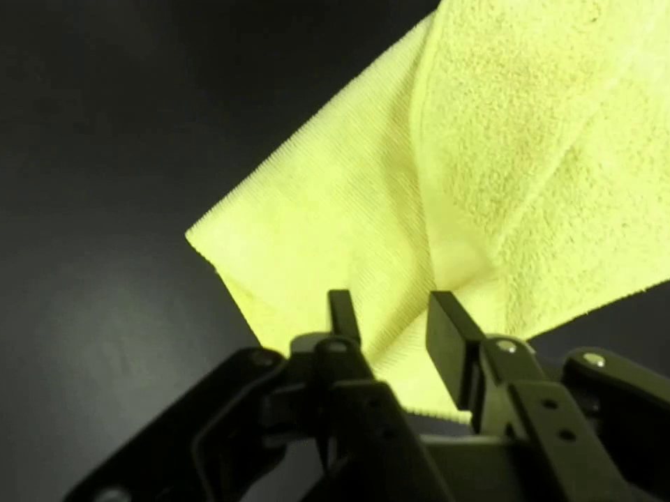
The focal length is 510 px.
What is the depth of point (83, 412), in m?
0.29
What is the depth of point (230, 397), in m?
0.10
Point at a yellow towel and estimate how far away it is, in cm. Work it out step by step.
Location: (511, 175)
Opposite edges: (409, 32), (582, 313)
Span in the image = sqrt((582 - 409)^2 + (313 - 32)^2) = 330 px
Physical span ≈ 15.3 cm
Depth = focal length * physical span / span in the image = 510 * 15.3 / 330 = 23.6 cm
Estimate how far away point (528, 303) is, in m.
0.24
